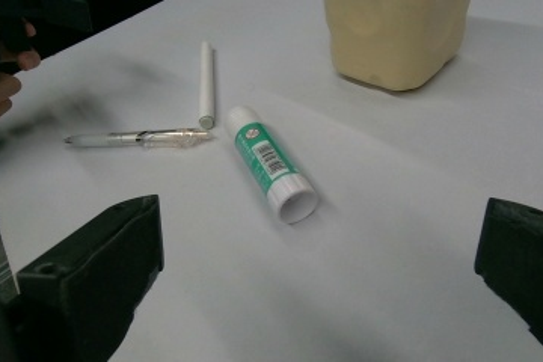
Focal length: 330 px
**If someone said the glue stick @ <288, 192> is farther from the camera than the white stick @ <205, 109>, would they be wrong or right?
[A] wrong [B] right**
A

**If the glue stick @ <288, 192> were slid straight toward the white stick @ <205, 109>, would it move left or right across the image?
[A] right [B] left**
B

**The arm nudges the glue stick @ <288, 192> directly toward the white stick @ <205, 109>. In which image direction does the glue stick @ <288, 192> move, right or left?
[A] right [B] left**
B

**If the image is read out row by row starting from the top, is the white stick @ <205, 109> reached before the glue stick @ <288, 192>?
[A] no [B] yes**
B

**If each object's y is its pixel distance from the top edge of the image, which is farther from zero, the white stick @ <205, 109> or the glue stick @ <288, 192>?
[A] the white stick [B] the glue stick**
B

